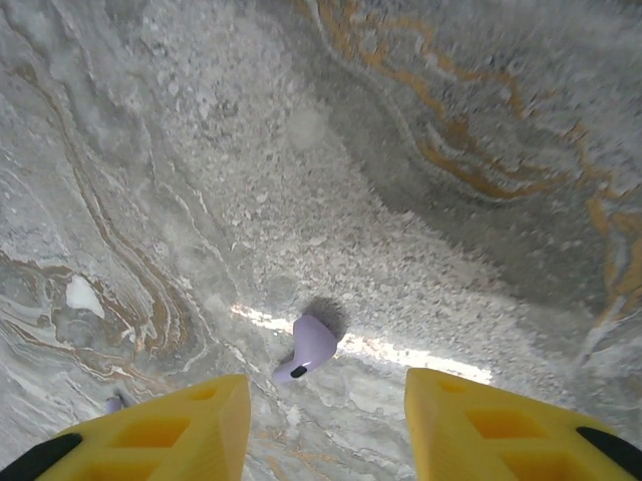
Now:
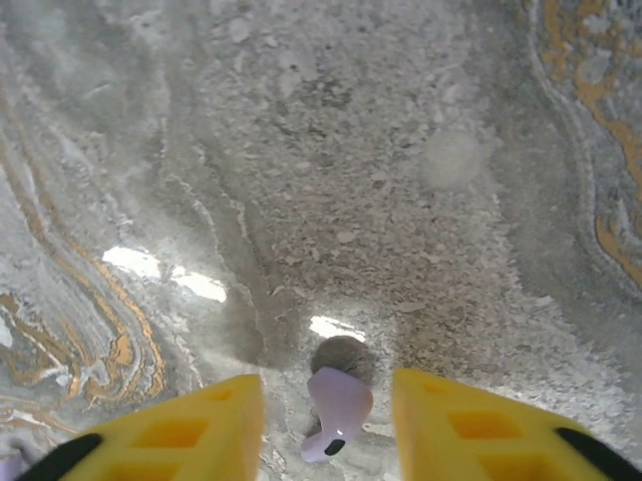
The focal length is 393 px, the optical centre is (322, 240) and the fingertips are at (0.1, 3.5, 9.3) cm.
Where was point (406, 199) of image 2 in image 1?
[288, 163]
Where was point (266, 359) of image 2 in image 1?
[240, 301]
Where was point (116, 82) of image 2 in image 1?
[125, 136]
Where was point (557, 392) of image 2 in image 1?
[453, 294]
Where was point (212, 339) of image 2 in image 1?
[206, 291]
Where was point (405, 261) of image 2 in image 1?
[302, 206]
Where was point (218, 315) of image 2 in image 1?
[205, 272]
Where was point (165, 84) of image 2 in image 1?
[146, 130]
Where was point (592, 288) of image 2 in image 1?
[439, 197]
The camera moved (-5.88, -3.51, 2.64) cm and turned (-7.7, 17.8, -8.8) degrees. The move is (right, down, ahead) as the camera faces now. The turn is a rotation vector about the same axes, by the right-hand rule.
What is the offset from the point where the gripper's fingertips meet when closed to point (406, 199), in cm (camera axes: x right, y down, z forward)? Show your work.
In image 1: (288, 163)
Lens distortion: small
Corrected for the turn = (288, 163) rotated by (7.7, -17.8, 8.8) degrees = (172, 83)
Shift in x = 172 - 406 = -234 px
Pixels from centre = 172 - 322 = -150 px
Depth = (focal length * move right - pixels from centre * move ahead) / shift = (393 * (-5.88) - (-150) * 2.64) / (-234) = (-2310.84 - (-396)) / (-234) = -1914.84 / (-234) = 8.2 cm
Right of the camera = (x - centre x) * depth / focal length = (406 - 322) * 8.2 / 393 = 1.8 cm
Down from the camera = (y - centre y) * depth / focal length = (199 - 240) * 8.2 / 393 = -0.9 cm
Offset = (right, down, depth) - fingertips = (1.8, -0.9, 8.2) - (0.1, 3.5, 9.3) = (1.7, -4.4, -1.1) cm
Is that point where the fingertips would close? no
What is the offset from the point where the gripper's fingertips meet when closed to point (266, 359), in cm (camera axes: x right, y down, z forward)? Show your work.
In image 1: (240, 301)
Lens distortion: small
Corrected for the turn = (240, 301) rotated by (7.7, -17.8, 8.8) degrees = (95, 227)
Shift in x = 95 - 266 = -171 px
Pixels from centre = 95 - 322 = -227 px
Depth = (focal length * move right - pixels from centre * move ahead) / shift = (393 * (-5.88) - (-227) * 2.64) / (-171) = (-2310.84 - (-599.28)) / (-171) = -1711.56 / (-171) = 10.0 cm
Right of the camera = (x - centre x) * depth / focal length = (266 - 322) * 10.0 / 393 = -1.4 cm
Down from the camera = (y - centre y) * depth / focal length = (359 - 240) * 10.0 / 393 = 3.0 cm
Offset = (right, down, depth) - fingertips = (-1.4, 3.0, 10.0) - (0.1, 3.5, 9.3) = (-1.5, -0.5, 0.7) cm
Is that point where the fingertips would close? maybe
